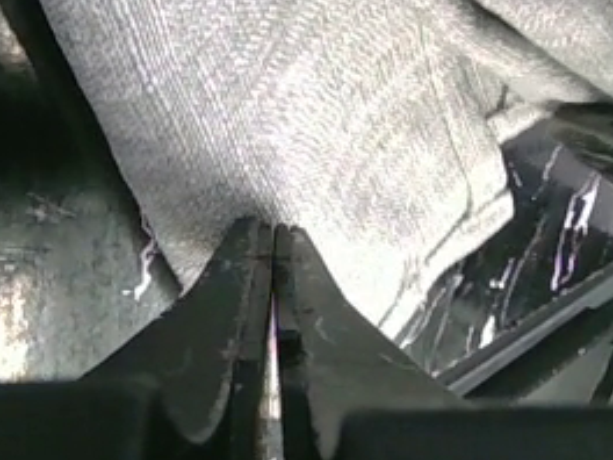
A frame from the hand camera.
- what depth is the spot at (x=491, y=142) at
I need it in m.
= 0.199
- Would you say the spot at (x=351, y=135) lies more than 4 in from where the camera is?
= Yes
